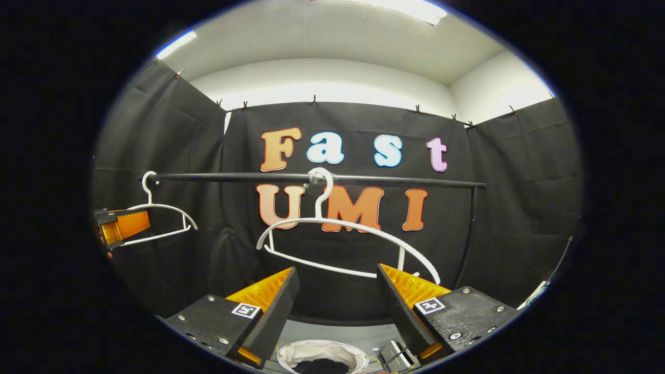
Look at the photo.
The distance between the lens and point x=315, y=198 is 108.5 cm.
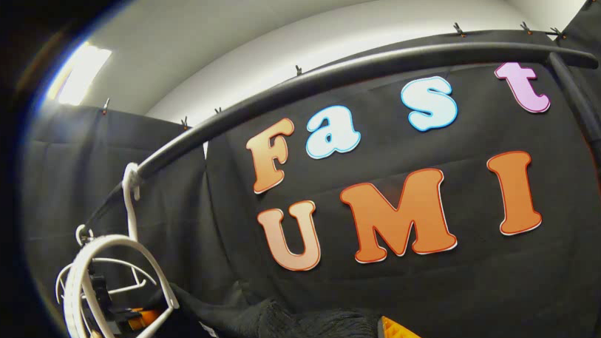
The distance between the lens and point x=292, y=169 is 108.4 cm.
